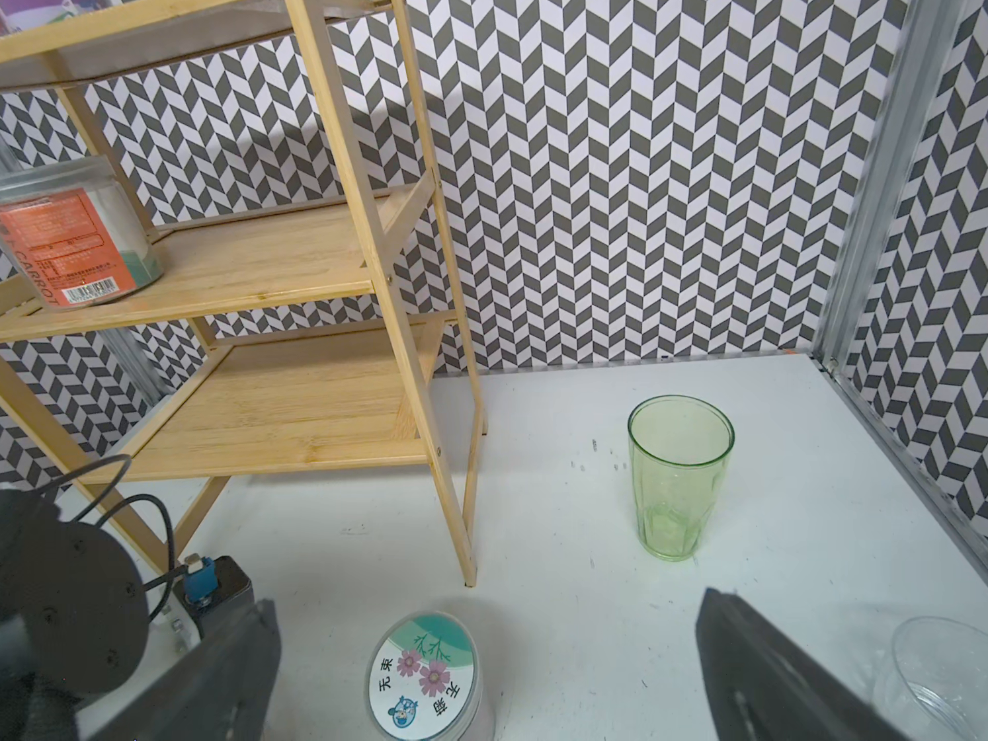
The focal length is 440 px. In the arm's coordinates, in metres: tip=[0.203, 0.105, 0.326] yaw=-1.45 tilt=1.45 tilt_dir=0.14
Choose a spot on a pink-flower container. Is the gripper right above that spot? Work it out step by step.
Pink-flower container: at (423, 683)
Where the gripper would land: below the picture
Offset right in the picture ~ -0.066 m
Offset up in the picture ~ 0.086 m
Picture right, in the arm's axes = (cos(yaw), sin(yaw)) = (cos(-1.45), sin(-1.45)) = (0.121, -0.993)
Picture up, in the arm's axes = (-sin(yaw), cos(yaw)) = (0.993, 0.121)
Move = offset right * picture right + offset up * picture up = -0.066 * (0.121, -0.993) + 0.086 * (0.993, 0.121) = (0.077, 0.076) m
Goal = tip + move = (0.203, 0.105) + (0.077, 0.076) = (0.280, 0.181) m
Distance to move = sqrt(0.077**2 + 0.076**2) = 0.108 m
Lined up (within 0.02 m)? 0.108 >= 0.02, so no
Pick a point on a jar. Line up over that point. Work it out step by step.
Jar: at (67, 243)
Where the gripper would land: below the picture
Offset right in the picture ~ -0.274 m
Offset up in the picture ~ 0.245 m
Picture right, in the arm's axes = (cos(yaw), sin(yaw)) = (cos(-1.45), sin(-1.45)) = (0.121, -0.993)
Picture up, in the arm's axes = (-sin(yaw), cos(yaw)) = (0.993, 0.121)
Move = offset right * picture right + offset up * picture up = -0.274 * (0.121, -0.993) + 0.245 * (0.993, 0.121) = (0.210, 0.302) m
Goal = tip + move = (0.203, 0.105) + (0.210, 0.302) = (0.413, 0.407) m
Distance to move = sqrt(0.210**2 + 0.302**2) = 0.368 m
Lined up to begin with (within 0.02 m)? 0.368 >= 0.02, so no
